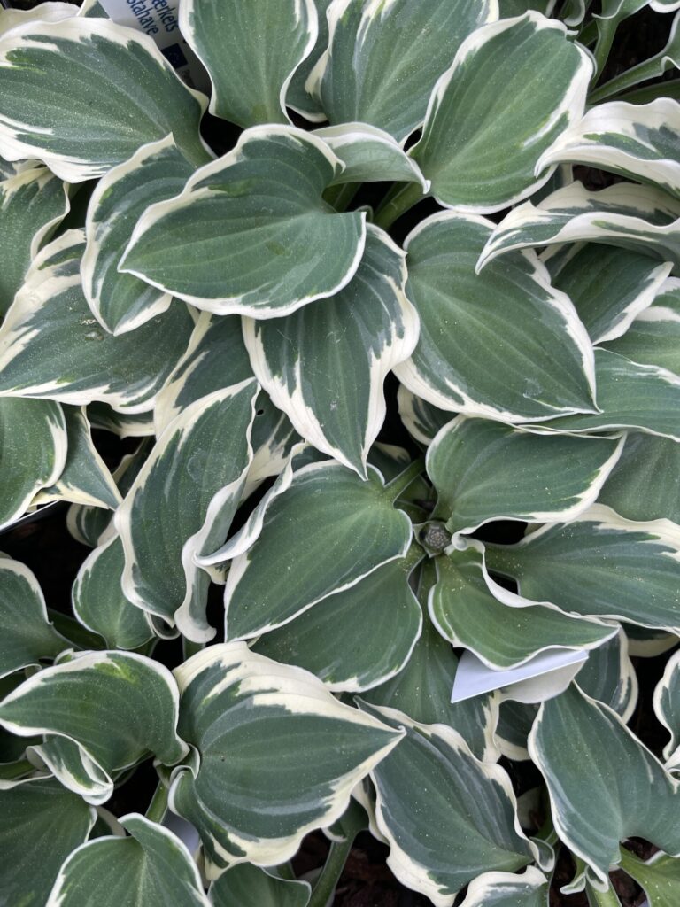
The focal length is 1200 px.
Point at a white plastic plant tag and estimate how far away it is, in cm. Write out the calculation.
Location: (518, 677)
Edges: (454, 684), (581, 666)
Size in the image = √((581 - 454)² + (684 - 666)²) = 128 px
Real size ≈ 4.6 cm
Depth = focal length × real size / size in the image = 1200 × 4.6 / 128 = 43.1 cm
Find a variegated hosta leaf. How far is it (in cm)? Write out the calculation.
Location: (186, 506)
Edges: (153, 612), (227, 389)
Size in the image = √((227 - 153)² + (612 - 389)²) = 235 px
Real size ≈ 8.4 cm
Depth = focal length × real size / size in the image = 1200 × 8.4 / 235 = 42.9 cm
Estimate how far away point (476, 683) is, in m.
0.43
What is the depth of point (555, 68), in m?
0.42
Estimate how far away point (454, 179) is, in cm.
43.9
